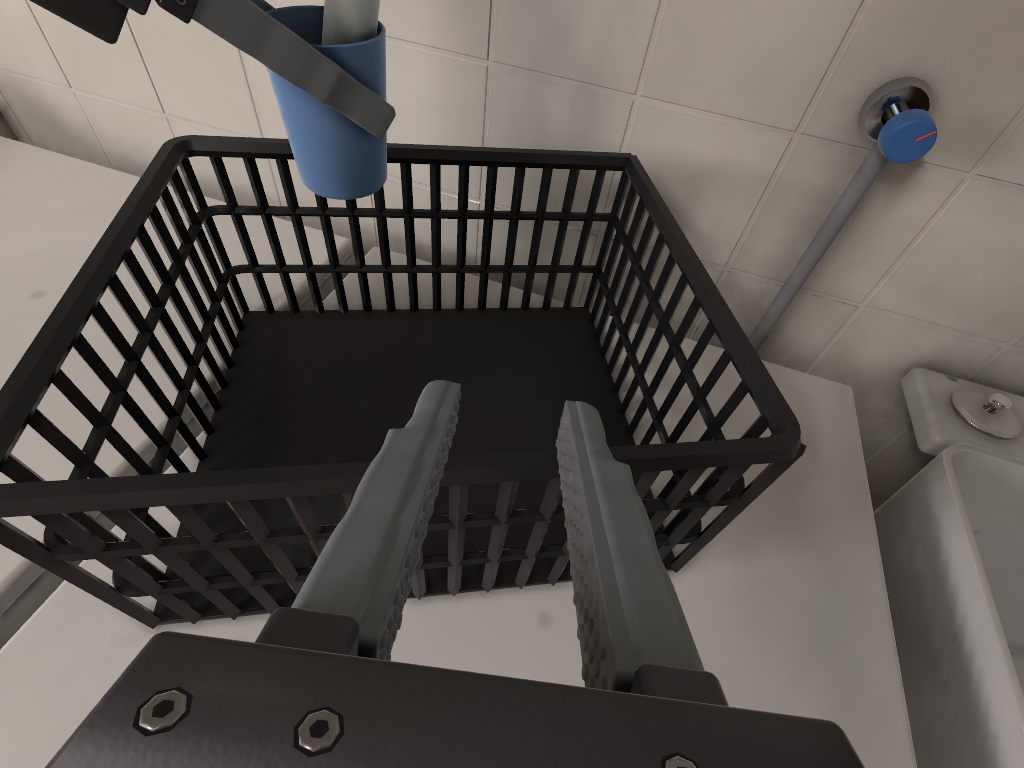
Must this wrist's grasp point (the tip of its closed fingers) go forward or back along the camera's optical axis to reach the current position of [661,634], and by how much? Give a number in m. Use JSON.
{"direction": "back", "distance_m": 0.088}

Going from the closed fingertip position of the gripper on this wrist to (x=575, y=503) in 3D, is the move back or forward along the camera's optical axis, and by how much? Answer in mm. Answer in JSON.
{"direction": "back", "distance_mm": 46}

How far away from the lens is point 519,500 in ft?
1.39

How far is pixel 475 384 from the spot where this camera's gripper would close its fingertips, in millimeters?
336

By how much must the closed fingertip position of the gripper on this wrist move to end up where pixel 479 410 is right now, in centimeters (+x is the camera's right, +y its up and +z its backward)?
(-3.1, -1.5, -31.3)

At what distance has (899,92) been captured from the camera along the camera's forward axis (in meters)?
0.41

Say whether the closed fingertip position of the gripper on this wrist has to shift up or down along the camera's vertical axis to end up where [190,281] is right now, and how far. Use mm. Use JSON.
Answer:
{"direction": "up", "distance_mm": 93}

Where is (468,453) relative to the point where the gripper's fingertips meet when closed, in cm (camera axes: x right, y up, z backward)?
(-3.8, -5.2, -28.1)

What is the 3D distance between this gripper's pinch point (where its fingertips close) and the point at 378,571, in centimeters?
9.0

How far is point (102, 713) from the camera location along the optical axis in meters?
0.05

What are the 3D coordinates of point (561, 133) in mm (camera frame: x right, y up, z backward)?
(53, 266, -530)

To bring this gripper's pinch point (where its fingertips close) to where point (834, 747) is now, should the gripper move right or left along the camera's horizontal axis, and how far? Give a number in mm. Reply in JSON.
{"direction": "right", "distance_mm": 37}

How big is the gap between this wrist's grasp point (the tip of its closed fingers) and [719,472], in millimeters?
221

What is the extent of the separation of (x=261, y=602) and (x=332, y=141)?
29.0 centimetres

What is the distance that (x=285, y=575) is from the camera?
0.30 meters

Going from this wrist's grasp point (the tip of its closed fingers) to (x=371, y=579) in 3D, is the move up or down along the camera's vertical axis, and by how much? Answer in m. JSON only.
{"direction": "down", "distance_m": 0.022}

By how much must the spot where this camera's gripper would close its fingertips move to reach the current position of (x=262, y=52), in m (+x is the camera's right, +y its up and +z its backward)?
(-0.109, 0.156, -0.052)

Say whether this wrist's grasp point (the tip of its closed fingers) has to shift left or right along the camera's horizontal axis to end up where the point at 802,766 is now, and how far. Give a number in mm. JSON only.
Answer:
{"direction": "right", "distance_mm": 32}

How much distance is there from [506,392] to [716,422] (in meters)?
0.22

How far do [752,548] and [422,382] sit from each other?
333 mm
